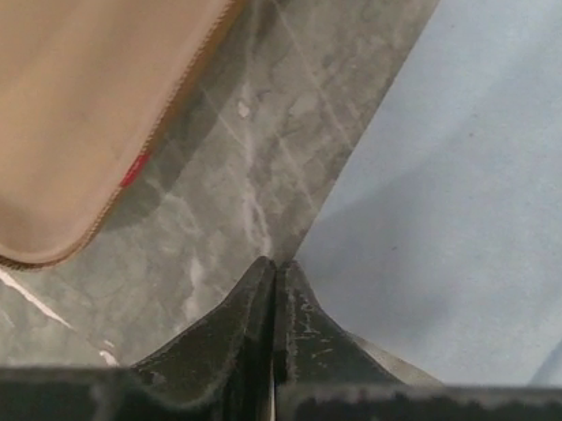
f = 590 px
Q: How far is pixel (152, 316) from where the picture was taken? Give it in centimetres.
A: That's 16.6 cm.
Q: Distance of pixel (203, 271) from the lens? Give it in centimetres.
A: The camera is 15.9 cm from pixel (203, 271).
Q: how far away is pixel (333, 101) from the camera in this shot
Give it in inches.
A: Close to 5.4 in.
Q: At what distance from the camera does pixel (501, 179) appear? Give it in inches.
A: The depth is 5.3 in.
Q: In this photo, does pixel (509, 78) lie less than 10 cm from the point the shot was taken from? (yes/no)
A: no
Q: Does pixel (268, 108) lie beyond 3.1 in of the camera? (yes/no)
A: yes
